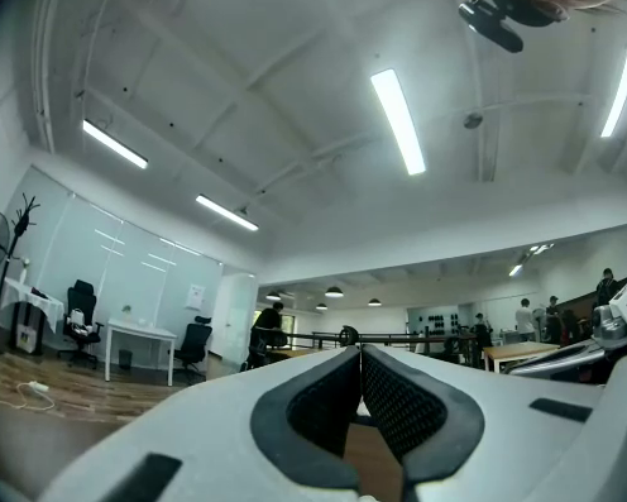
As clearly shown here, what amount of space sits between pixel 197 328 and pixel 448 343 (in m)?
3.861

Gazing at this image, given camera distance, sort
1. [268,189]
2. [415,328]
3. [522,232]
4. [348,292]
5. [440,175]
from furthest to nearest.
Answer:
[348,292]
[415,328]
[268,189]
[440,175]
[522,232]

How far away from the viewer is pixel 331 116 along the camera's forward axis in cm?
228.5

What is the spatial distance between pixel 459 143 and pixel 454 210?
3.343ft

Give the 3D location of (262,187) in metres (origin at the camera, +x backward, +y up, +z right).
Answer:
(-3.708, 1.232, -1.029)

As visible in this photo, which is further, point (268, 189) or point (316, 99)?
point (268, 189)

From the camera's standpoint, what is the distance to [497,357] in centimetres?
127.2

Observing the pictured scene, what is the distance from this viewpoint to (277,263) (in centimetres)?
450.8

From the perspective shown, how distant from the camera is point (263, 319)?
12.139 ft

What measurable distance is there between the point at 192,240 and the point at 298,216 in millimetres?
2344

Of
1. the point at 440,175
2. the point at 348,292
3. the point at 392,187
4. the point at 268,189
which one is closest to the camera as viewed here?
the point at 440,175

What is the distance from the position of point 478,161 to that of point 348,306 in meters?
4.591

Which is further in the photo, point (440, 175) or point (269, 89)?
point (440, 175)

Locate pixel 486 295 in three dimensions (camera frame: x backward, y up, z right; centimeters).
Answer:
(-347.8, -113.9, 421.4)

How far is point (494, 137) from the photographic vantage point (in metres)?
1.536

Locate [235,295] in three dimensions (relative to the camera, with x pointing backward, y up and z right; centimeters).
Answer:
(-474.7, -109.7, -197.4)

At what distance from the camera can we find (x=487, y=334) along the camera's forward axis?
2.162 meters

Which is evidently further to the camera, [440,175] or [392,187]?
[392,187]

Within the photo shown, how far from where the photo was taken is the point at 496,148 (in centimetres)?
163.2

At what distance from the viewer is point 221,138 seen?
2.769m

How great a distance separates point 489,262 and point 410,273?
7.343ft

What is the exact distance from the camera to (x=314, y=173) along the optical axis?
10.776 ft

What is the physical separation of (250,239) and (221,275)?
3.742 feet
